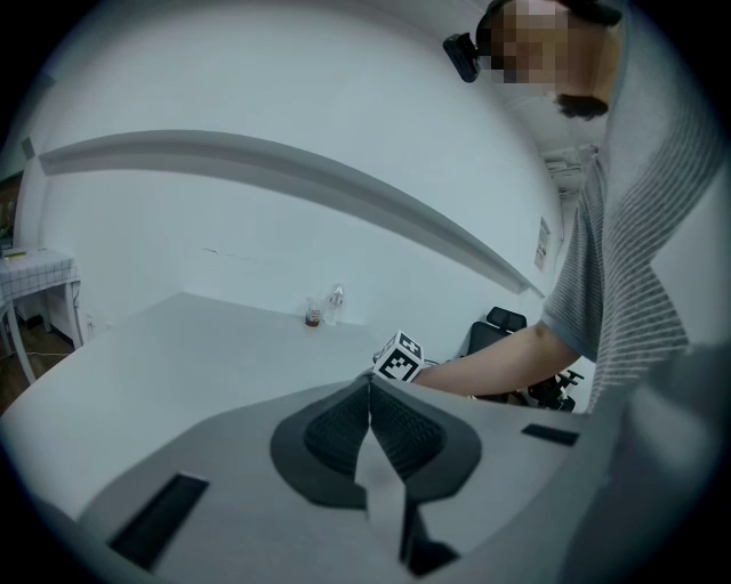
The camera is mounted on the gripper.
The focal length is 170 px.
The black chair near column 503, row 323 is at a depth of 1231 mm.
A string stretched from the spot at column 382, row 218 to the black chair near column 503, row 323 would measure 1326 mm.
Along the camera's viewing axis, the spot at column 239, row 356 is 418 mm out.
Compared with the spot at column 239, row 243, the spot at column 486, row 253 is farther from the lens by 466 mm.
Out of the spot at column 362, row 131 and the spot at column 382, row 218, closest to the camera is the spot at column 362, row 131.
The spot at column 428, row 183 sits 755 mm from the camera.
The depth at the spot at column 313, row 221 is 767 mm.
